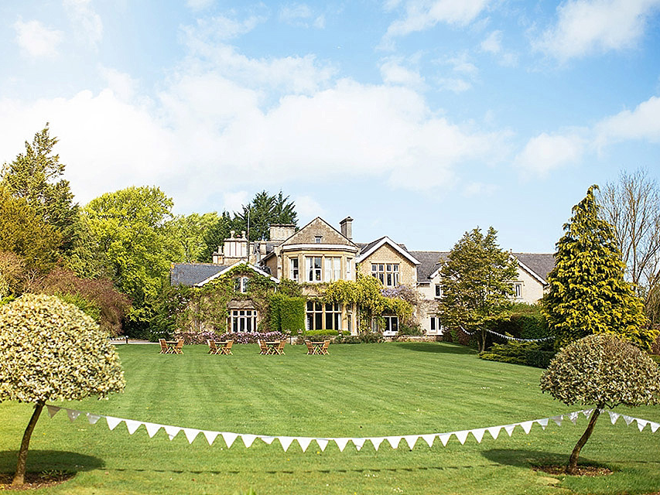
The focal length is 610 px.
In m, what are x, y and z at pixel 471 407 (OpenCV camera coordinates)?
(3.21, 3.63, 13.97)

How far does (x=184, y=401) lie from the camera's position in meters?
14.4

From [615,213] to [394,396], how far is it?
27.5 metres

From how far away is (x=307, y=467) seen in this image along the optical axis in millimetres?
8705

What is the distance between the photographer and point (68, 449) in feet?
30.8

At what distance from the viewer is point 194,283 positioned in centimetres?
4398

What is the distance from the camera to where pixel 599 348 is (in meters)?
8.77

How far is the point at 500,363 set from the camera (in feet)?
90.5

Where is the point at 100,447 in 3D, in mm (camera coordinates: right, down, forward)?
(-3631, 3161, 9572)

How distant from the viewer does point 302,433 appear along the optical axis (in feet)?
34.9

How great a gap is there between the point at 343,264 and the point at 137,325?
60.6 ft

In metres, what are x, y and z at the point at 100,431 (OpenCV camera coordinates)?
(-4.07, 3.27, 10.76)

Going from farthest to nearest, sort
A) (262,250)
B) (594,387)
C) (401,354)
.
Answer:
(262,250)
(401,354)
(594,387)

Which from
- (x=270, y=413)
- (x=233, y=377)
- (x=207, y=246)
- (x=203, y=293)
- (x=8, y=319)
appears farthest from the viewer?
(x=207, y=246)

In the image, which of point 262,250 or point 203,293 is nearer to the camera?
point 203,293

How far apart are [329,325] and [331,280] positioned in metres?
3.19

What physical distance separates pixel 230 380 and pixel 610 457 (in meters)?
12.0

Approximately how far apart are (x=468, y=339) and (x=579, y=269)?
55.0 feet

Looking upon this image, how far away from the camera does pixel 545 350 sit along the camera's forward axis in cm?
2656

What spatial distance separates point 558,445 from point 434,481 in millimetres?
3459

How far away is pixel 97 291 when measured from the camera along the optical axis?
3473 centimetres

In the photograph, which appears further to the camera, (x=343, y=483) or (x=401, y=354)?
(x=401, y=354)

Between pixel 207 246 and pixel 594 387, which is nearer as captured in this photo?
pixel 594 387
